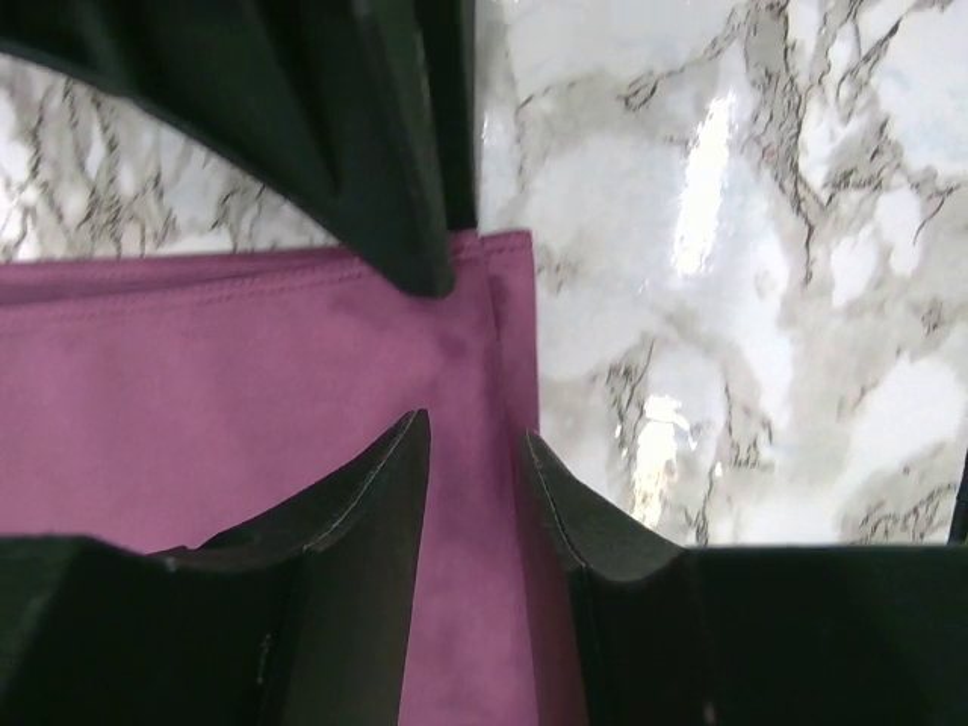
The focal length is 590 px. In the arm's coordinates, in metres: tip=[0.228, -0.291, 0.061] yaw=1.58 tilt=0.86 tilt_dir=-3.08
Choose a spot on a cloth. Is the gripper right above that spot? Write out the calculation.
Cloth: at (183, 392)
Going straight down, the gripper lands at: (475, 427)
Offset right in the image: about -0.099 m
Offset up in the image: about 0.010 m
Image right, in the arm's axes = (cos(yaw), sin(yaw)) = (cos(1.58), sin(1.58)) = (-0.009, 1.000)
Image up, in the arm's axes = (-sin(yaw), cos(yaw)) = (-1.000, -0.009)
Move = offset right * image right + offset up * image up = -0.099 * (-0.009, 1.000) + 0.010 * (-1.000, -0.009) = (-0.009, -0.099) m
Goal = tip + move = (0.228, -0.291) + (-0.009, -0.099) = (0.219, -0.390) m
Distance to move = sqrt((-0.009)^2 + (-0.099)^2) = 0.099 m
Lined up (within 0.02 m)? 0.099 >= 0.02, so no
